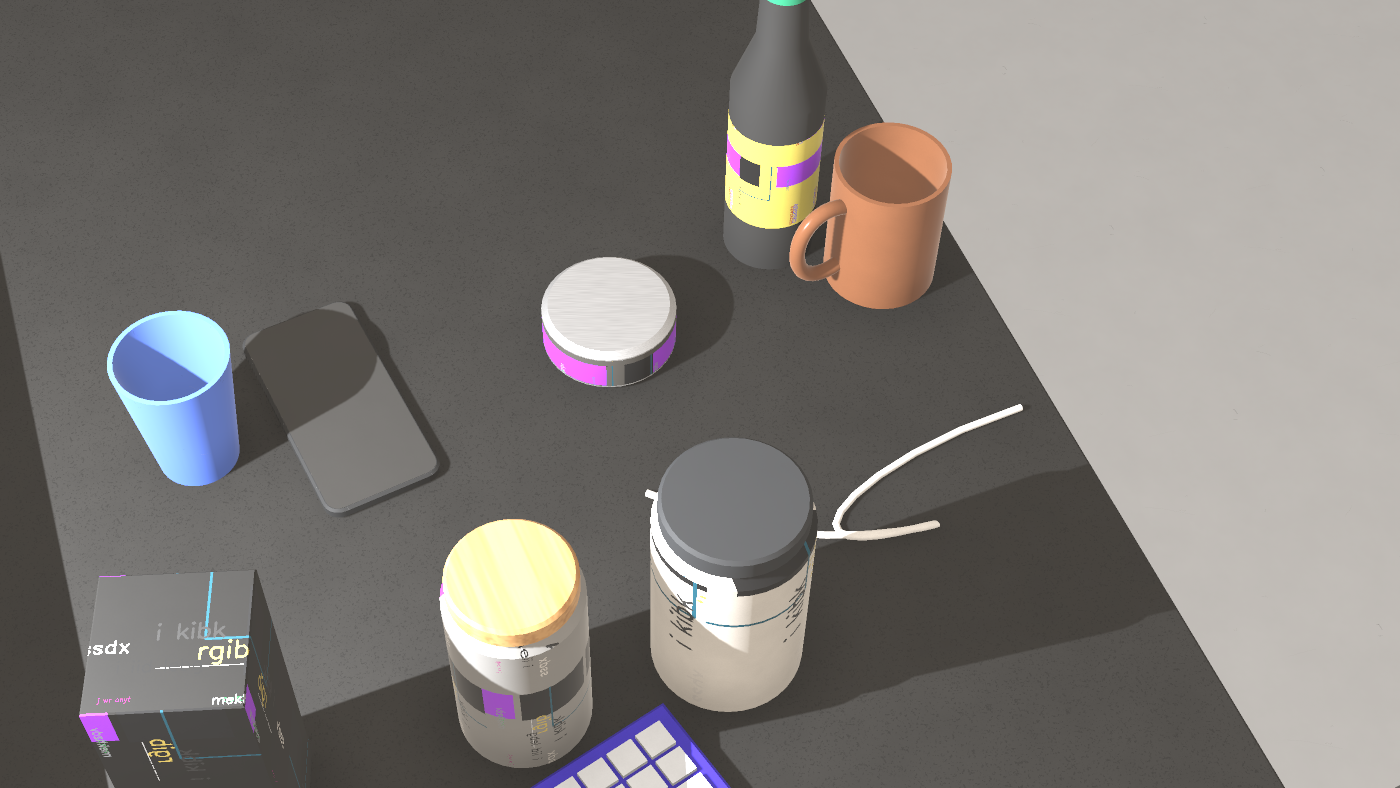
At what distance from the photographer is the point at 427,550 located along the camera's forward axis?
1.13m

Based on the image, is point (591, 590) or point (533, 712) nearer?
point (533, 712)

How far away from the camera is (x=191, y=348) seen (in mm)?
1133

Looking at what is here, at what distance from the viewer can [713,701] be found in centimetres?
105.5

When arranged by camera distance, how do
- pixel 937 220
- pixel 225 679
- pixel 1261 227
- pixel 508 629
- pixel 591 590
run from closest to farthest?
1. pixel 225 679
2. pixel 508 629
3. pixel 591 590
4. pixel 937 220
5. pixel 1261 227

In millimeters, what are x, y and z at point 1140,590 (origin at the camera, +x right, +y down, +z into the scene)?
(258, 115, 1124)

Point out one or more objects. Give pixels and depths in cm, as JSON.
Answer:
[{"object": "jar", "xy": [730, 573], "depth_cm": 95.6}, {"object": "box", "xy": [191, 685], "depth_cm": 86.2}]

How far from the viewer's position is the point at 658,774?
40.45 inches

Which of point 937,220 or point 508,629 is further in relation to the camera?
point 937,220

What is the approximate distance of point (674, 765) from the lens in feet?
3.38

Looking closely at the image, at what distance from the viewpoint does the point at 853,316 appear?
124.7 centimetres

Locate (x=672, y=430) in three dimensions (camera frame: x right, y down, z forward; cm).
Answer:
(-1.7, 2.3, 118.8)

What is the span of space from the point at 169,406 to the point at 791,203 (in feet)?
1.33

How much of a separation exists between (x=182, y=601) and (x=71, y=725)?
217mm

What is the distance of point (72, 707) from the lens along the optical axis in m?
1.06

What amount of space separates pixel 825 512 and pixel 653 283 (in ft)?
0.61

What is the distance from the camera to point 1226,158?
240.6cm

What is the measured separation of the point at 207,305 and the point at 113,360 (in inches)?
6.01
